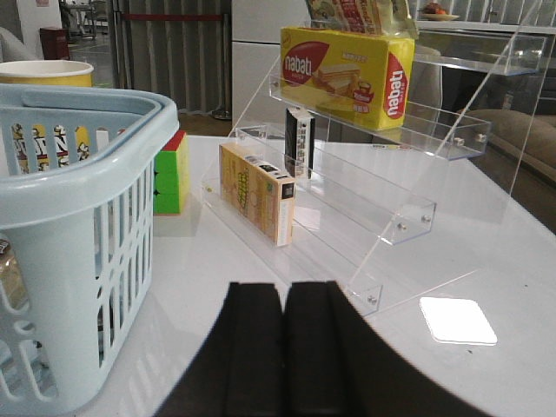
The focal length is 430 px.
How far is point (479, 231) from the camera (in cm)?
57.4
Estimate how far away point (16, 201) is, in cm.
19.1
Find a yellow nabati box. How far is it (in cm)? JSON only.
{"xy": [350, 76], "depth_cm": 47.2}
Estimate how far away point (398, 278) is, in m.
0.466
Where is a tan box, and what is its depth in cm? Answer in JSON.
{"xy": [255, 187], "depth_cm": 51.7}
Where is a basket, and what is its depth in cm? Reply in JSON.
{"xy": [76, 219], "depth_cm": 22.4}
